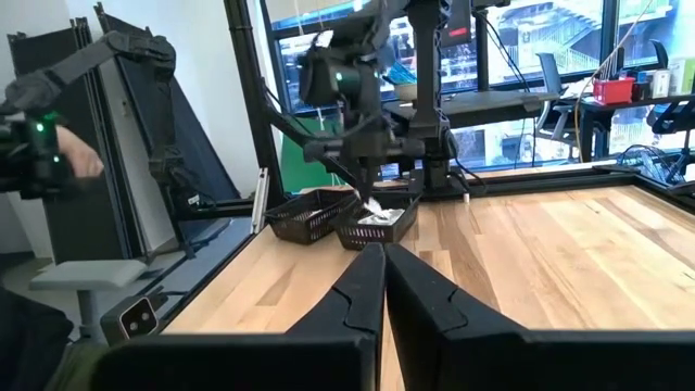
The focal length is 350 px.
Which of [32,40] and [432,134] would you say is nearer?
[432,134]

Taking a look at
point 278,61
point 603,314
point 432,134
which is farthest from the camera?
point 278,61

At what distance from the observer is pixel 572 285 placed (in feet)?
1.336

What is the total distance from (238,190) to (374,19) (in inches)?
125.07

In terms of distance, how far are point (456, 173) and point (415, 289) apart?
28.42 inches

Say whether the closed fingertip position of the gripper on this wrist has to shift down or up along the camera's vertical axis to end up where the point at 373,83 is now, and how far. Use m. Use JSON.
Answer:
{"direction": "up", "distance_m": 0.179}

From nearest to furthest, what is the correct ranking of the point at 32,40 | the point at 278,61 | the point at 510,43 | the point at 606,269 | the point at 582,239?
the point at 606,269, the point at 582,239, the point at 32,40, the point at 510,43, the point at 278,61

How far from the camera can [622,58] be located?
2.911 meters

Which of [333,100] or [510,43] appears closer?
[333,100]

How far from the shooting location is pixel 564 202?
0.636 metres

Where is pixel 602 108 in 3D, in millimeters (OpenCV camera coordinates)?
(1487, -527, 2100)

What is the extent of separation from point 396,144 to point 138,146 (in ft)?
8.675

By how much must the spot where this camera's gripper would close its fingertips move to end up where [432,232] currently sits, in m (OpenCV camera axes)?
(0.120, 0.045, 0.487)

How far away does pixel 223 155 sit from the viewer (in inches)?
131.58

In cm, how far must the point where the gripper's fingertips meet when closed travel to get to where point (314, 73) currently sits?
38.9

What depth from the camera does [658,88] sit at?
1923mm

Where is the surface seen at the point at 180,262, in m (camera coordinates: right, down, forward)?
(-1.332, 0.510, 2.669)

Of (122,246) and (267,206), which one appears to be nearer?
(267,206)

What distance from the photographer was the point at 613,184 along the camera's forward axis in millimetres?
677

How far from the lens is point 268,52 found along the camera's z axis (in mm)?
3404

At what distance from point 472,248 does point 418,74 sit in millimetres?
353

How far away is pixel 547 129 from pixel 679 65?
1.009 metres

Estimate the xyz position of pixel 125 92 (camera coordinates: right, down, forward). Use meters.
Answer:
(-1.544, -0.688, 2.337)

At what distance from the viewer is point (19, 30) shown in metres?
2.099

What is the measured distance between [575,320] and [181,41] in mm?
3540

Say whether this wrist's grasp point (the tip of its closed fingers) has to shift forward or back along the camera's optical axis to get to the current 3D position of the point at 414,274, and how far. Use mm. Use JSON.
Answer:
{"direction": "back", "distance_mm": 27}

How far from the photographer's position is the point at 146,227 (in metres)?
2.565
